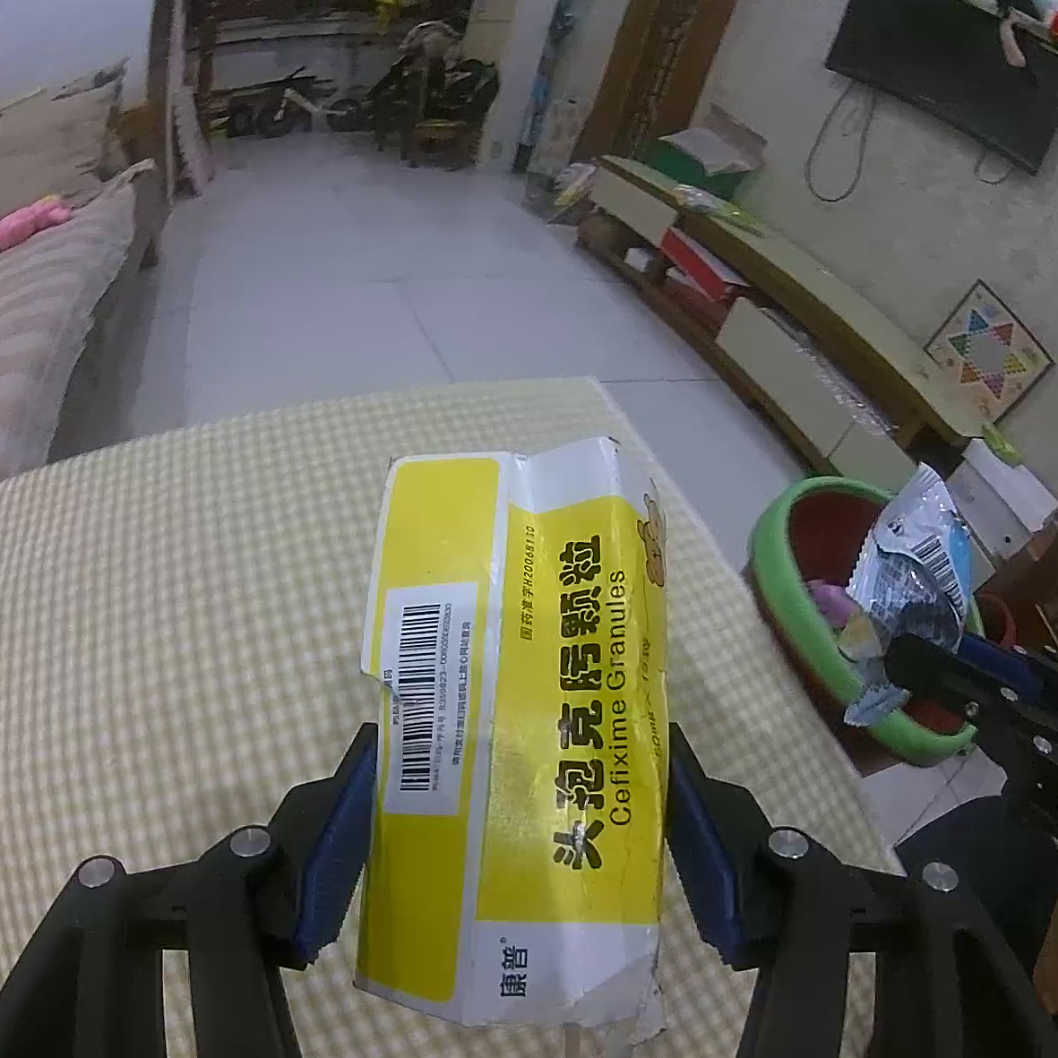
width (the yellow-and-white medicine box) = 2 in
d(the yellow-and-white medicine box at (520, 715), the checked tablecloth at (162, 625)) = 9 in
nearer item, the yellow-and-white medicine box vs the checked tablecloth = the yellow-and-white medicine box
the green-rimmed bin camera distance = 14 in
